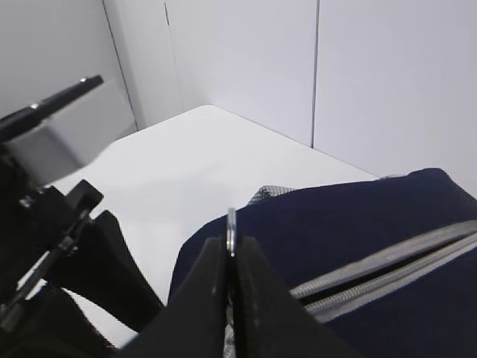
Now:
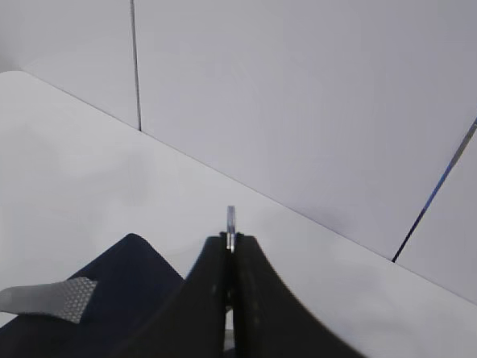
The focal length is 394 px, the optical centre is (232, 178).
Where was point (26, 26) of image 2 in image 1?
[225, 69]
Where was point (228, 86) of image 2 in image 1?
[410, 100]
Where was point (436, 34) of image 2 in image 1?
out of view
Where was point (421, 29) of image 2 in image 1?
out of view
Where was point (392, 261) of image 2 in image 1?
out of view
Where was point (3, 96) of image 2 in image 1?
[205, 125]
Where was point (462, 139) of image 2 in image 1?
out of view
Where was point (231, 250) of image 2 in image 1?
on the gripper
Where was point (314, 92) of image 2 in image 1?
out of view
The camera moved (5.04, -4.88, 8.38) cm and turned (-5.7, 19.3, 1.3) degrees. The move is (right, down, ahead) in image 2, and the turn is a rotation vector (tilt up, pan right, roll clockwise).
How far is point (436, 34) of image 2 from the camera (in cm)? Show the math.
Match in image 1: out of view, so can't triangulate
Depth by eye: about 31.1 cm
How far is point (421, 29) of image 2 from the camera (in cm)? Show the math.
Match in image 1: out of view, so can't triangulate
Depth by eye: about 31.5 cm
